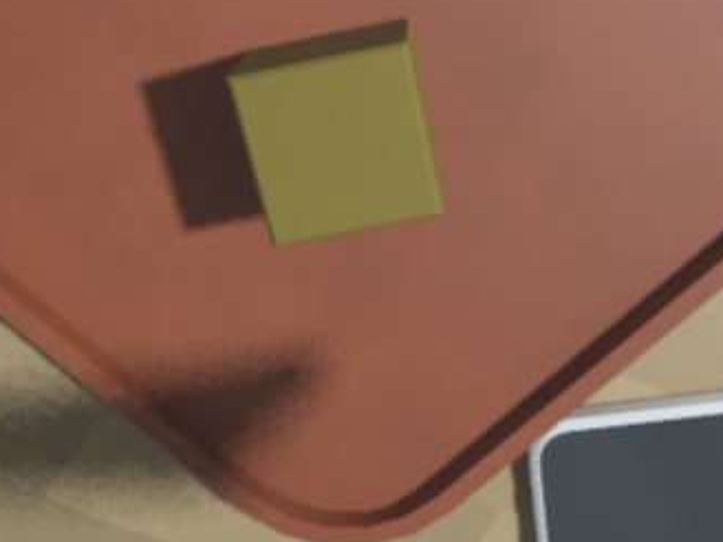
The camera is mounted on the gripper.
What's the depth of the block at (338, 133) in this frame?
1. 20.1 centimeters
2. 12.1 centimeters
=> 1.
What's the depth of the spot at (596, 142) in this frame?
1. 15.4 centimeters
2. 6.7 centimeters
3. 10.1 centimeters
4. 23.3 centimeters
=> 4.
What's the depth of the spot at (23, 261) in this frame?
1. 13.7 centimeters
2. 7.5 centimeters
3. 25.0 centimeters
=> 3.
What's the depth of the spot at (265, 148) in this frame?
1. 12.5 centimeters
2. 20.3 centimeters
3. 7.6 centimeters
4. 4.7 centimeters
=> 2.
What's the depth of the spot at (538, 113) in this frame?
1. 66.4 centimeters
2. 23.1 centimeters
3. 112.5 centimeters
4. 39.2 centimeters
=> 2.
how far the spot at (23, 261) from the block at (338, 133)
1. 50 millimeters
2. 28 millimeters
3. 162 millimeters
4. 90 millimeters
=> 4.
